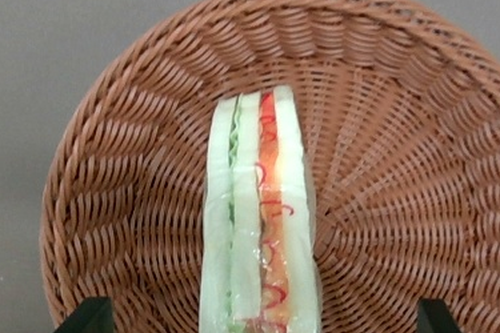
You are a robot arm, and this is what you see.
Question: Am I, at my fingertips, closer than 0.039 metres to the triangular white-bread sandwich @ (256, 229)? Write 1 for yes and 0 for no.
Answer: 0

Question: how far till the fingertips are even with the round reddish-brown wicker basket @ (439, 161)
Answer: ~16.8 centimetres

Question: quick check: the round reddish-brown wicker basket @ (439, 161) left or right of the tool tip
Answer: Right

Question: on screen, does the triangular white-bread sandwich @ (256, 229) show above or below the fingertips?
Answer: Above

